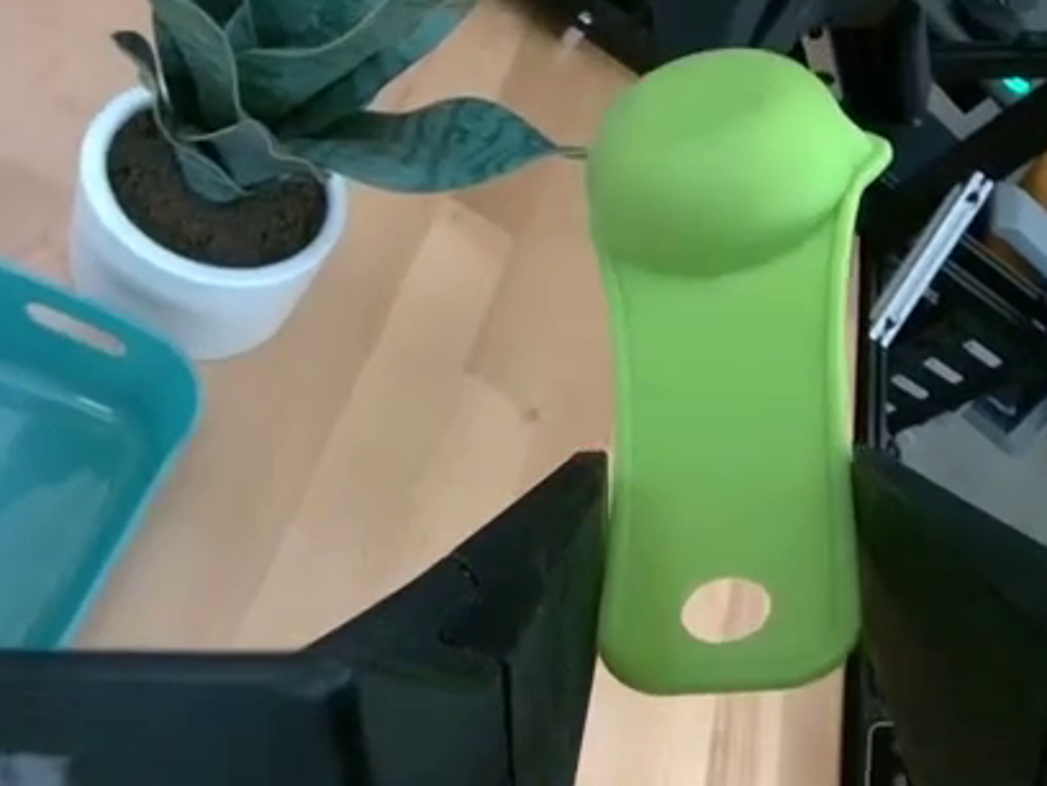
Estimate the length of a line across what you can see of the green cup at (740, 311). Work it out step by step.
Actual span ≈ 8.8 cm
Opposite edges: (734, 49), (751, 689)
Apparent span = √((751 − 734)² + (689 − 49)²) = 640 px
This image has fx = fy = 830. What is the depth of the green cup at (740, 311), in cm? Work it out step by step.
Depth = focal length × actual span / apparent span = 830 × 8.8 / 640 = 11.4 cm
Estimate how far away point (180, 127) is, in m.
0.27
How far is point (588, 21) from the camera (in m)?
0.62
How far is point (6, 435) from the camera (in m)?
0.31
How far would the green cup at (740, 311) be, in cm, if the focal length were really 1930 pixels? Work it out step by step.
Depth = focal length × actual span / apparent span = 1930 × 8.8 / 640 = 26.5 cm
